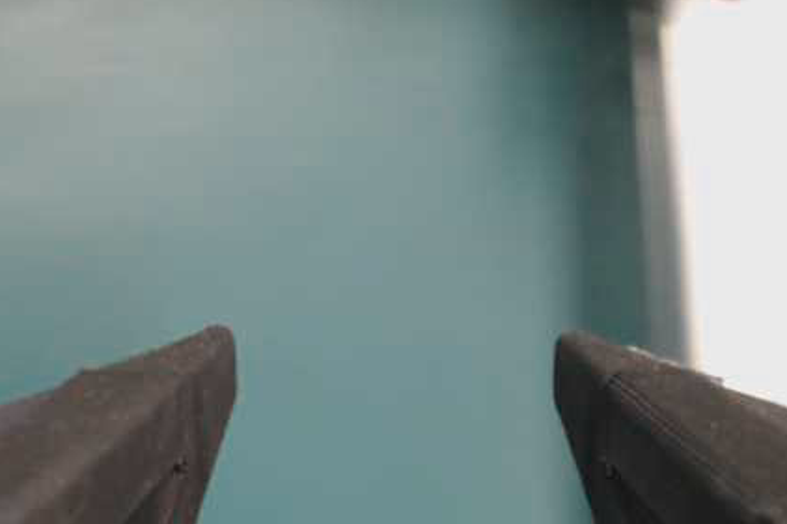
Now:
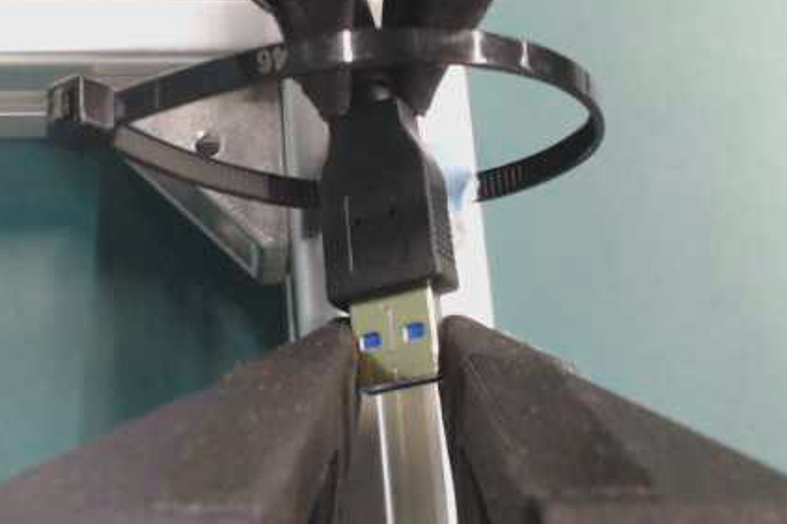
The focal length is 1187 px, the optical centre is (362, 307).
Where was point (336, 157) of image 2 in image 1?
out of view
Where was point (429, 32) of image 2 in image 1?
out of view
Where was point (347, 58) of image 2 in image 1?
out of view
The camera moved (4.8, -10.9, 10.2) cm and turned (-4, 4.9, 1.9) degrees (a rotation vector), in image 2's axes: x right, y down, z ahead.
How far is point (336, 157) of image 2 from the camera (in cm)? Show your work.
Match in image 1: out of view, so can't triangulate
Depth ≈ 14.6 cm
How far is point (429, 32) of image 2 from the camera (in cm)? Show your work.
Match in image 1: out of view, so can't triangulate
Depth ≈ 13.0 cm
